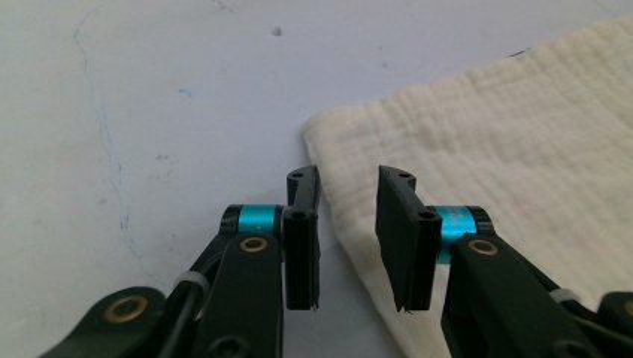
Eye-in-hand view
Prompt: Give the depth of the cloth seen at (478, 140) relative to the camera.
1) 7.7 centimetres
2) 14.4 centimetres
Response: 2) 14.4 centimetres

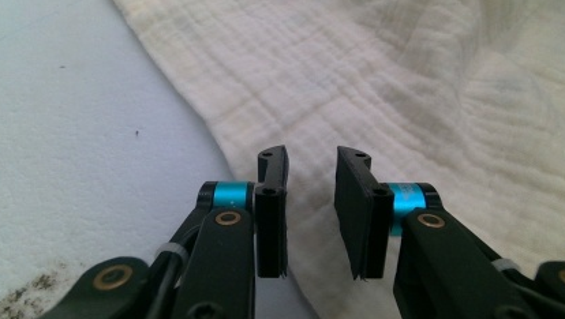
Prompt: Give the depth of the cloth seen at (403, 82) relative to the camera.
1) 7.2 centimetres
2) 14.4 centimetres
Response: 2) 14.4 centimetres

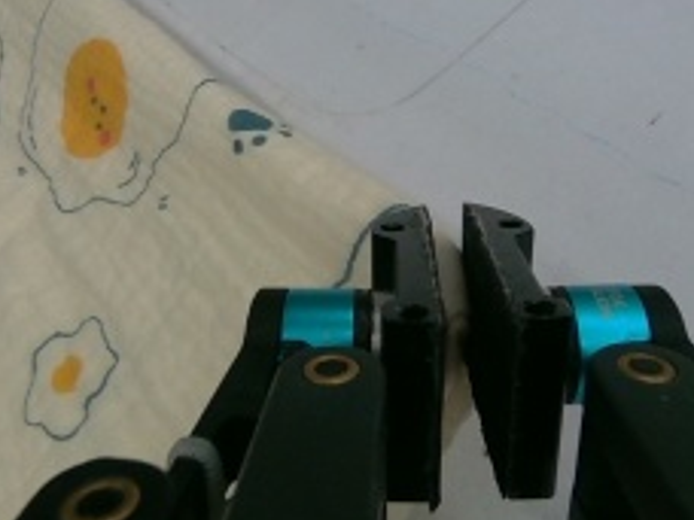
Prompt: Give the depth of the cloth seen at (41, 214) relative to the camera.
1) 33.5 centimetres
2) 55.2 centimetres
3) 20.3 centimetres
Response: 3) 20.3 centimetres

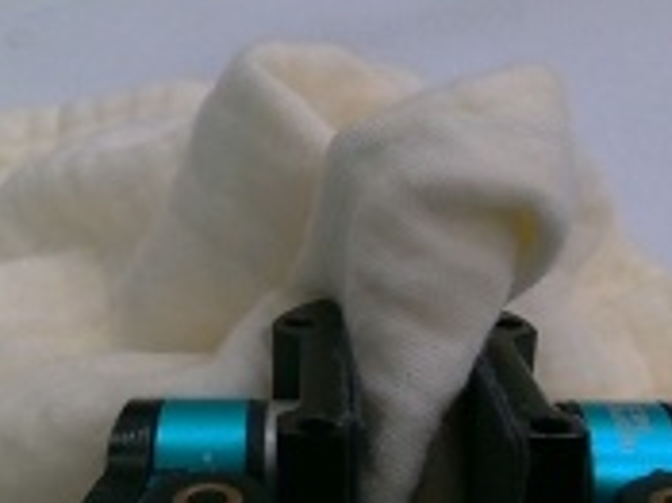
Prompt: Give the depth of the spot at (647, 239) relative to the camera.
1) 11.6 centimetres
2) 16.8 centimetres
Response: 2) 16.8 centimetres

